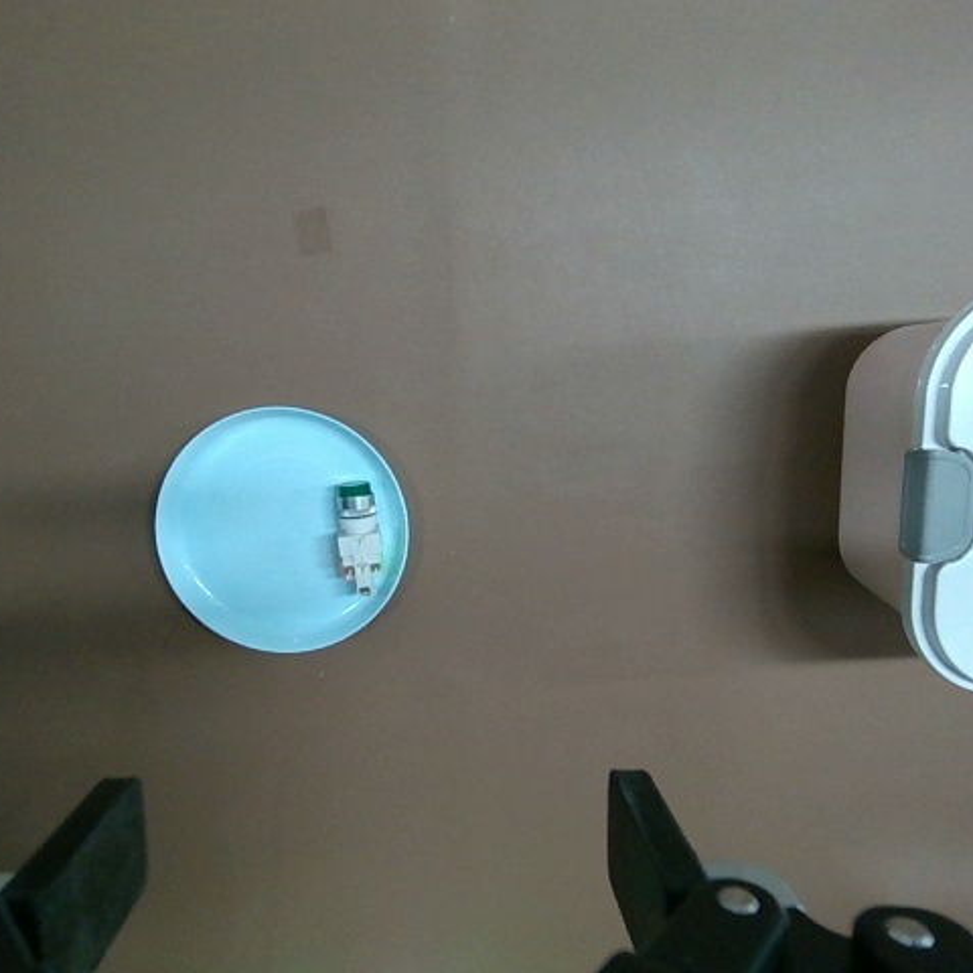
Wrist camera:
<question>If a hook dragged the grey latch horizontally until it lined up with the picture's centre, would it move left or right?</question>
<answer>left</answer>
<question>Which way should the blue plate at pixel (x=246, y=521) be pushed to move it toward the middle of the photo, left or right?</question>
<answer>right</answer>
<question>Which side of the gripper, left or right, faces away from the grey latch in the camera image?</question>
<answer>left</answer>
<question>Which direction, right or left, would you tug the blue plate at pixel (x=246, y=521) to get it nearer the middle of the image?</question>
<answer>right</answer>
